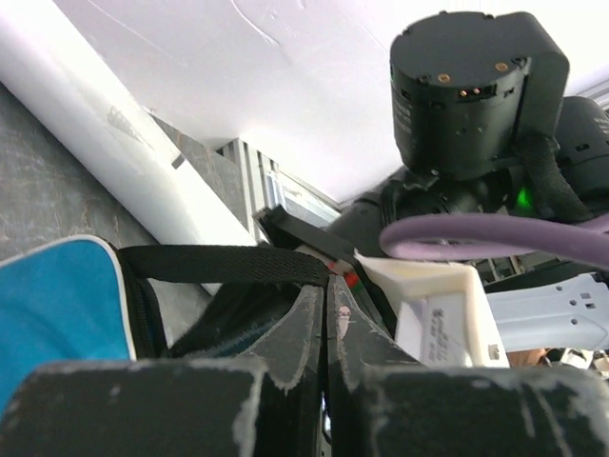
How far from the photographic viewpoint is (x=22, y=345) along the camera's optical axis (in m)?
0.21

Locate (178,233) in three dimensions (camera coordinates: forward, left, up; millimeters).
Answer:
(354, 105, -4)

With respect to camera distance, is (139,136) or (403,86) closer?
(403,86)

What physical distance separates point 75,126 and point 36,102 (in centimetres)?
2.9

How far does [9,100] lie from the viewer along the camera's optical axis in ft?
1.04

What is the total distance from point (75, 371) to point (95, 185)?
13.99 inches

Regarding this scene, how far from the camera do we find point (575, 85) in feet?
1.92

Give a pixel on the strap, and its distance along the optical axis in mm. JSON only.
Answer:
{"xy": [225, 265], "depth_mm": 200}

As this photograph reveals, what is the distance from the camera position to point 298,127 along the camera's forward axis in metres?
0.57

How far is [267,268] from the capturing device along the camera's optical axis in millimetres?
195

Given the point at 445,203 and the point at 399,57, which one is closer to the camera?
the point at 399,57

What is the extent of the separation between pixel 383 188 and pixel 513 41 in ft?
0.28

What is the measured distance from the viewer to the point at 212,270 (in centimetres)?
20.2

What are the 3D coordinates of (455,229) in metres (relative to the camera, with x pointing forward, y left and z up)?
(0.118, -0.044, 0.000)

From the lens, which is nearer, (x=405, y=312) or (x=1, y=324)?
(x=405, y=312)

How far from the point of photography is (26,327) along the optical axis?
0.21 metres

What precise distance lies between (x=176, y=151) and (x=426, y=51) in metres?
0.24

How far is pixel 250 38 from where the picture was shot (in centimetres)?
43.7
